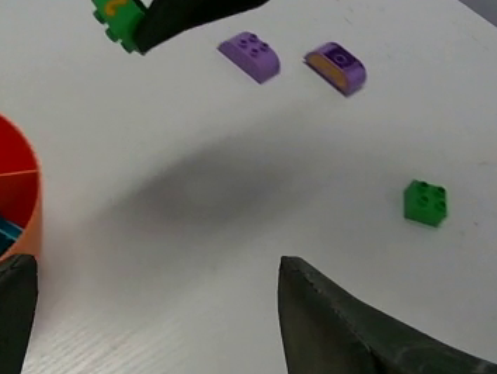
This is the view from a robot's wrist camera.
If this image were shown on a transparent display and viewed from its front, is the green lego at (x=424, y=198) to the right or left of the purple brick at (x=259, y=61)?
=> right
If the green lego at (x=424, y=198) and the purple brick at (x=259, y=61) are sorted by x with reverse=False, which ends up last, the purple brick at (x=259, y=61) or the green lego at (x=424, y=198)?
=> the green lego
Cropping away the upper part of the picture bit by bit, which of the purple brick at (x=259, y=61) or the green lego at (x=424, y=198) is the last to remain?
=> the green lego
